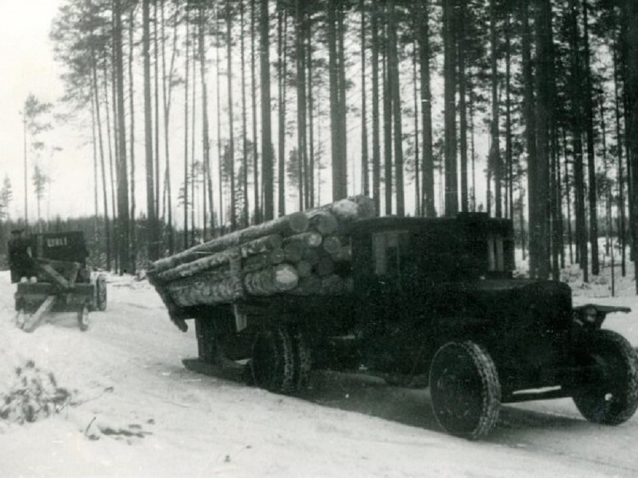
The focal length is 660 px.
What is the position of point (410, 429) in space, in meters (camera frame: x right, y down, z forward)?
(0.92, 1.91, 6.64)

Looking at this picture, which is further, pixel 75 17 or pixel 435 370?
pixel 75 17

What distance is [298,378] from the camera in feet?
28.3

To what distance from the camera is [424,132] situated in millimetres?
18341

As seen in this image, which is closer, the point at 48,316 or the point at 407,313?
the point at 407,313

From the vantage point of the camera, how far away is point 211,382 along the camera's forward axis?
9.46 metres

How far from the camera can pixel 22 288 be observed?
44.1 feet

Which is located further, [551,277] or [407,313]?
[551,277]

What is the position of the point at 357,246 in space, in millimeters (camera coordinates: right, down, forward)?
(468, 93, 7962)

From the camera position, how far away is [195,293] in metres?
10.4

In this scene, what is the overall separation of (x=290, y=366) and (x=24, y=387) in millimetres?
3301

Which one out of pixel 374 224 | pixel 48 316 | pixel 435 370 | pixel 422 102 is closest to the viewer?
pixel 435 370

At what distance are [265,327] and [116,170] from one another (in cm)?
2468

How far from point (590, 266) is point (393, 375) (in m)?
32.1

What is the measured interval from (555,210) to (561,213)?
438cm

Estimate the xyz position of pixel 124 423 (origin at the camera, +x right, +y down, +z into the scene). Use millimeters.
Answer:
(-1773, 1687, 6103)

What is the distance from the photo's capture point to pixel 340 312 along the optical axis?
8.20 meters

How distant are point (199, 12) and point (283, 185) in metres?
10.3

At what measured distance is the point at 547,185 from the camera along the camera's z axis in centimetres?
1704

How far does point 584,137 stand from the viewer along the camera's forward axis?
2937cm

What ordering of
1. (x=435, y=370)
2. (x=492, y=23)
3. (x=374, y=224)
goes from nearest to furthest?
1. (x=435, y=370)
2. (x=374, y=224)
3. (x=492, y=23)

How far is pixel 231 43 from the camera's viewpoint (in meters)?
27.7

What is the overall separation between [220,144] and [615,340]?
30098 millimetres
